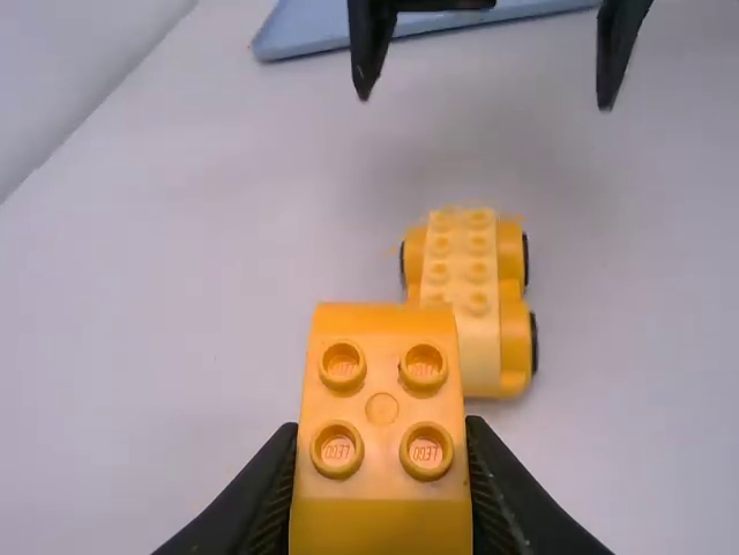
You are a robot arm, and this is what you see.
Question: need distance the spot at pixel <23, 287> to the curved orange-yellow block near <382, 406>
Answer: Approx. 34.0 centimetres.

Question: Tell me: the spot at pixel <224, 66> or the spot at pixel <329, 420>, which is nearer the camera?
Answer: The spot at pixel <329, 420>.

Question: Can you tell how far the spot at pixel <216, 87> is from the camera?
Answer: Approx. 47.6 centimetres.

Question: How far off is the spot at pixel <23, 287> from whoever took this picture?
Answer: Approx. 31.5 centimetres.

